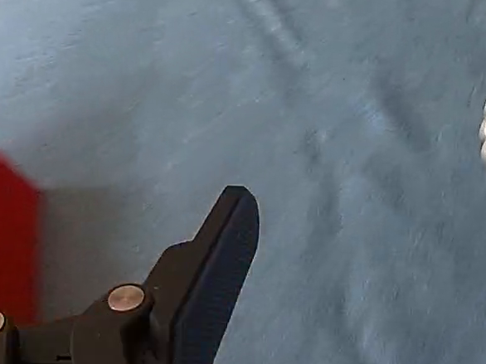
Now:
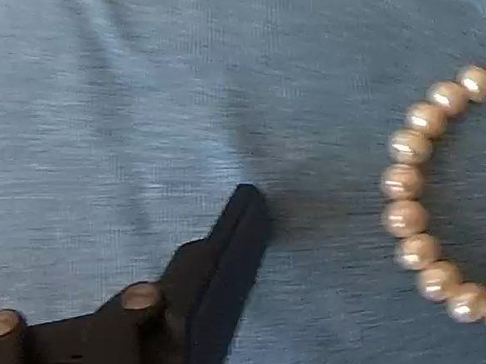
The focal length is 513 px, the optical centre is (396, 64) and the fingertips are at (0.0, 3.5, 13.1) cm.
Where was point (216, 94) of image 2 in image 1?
[367, 76]
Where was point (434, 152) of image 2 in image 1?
out of view
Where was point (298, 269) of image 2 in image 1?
[425, 182]
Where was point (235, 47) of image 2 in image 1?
[379, 46]
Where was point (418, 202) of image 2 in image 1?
out of view
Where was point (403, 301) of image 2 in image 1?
out of view
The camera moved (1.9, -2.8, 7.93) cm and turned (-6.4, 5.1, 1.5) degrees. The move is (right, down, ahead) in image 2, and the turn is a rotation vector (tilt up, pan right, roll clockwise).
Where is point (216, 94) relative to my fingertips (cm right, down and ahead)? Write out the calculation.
In image 1: (367, 76)
Lens distortion: too large to triangulate
Depth by eye ≈ 13.9 cm
Right of the camera ≈ -5.1 cm
Down from the camera ≈ 0.9 cm
Offset = (right, down, depth) - fingertips = (-5.1, 0.9, 13.9) - (0.0, 3.5, 13.1) = (-5.1, -2.6, 0.8) cm
Between the fingers? no
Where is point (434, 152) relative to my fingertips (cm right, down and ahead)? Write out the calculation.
In image 1: out of view, so can't triangulate
Depth by eye ≈ 13.4 cm
Right of the camera = (x - centre x) × depth / focal length = (434 - 396) × 13.4 / 513 = 1.0 cm
Down from the camera = (y - centre y) × depth / focal length = (152 - 64) × 13.4 / 513 = 2.3 cm
Offset = (right, down, depth) - fingertips = (1.0, 2.3, 13.4) - (0.0, 3.5, 13.1) = (1.0, -1.2, 0.3) cm
Between the fingers? maybe
